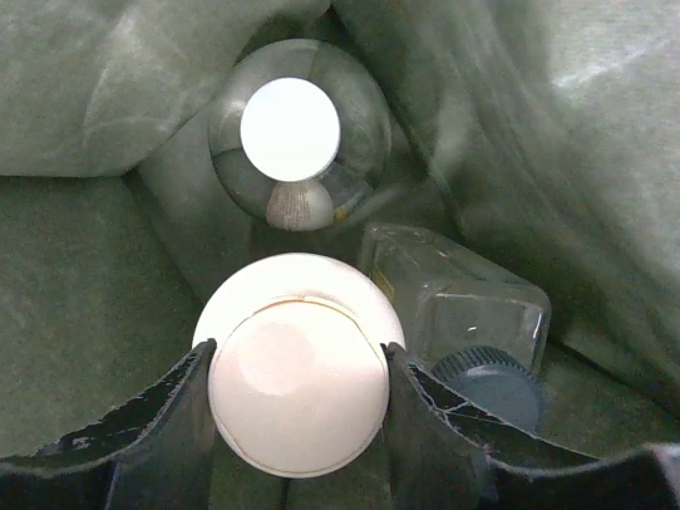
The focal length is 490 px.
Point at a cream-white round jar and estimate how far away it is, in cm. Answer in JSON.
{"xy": [297, 402], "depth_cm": 12.4}
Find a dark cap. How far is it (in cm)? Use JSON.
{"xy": [493, 388], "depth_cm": 15.1}
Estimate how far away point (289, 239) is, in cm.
31.3
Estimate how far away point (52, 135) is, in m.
0.187
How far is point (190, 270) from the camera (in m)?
0.316
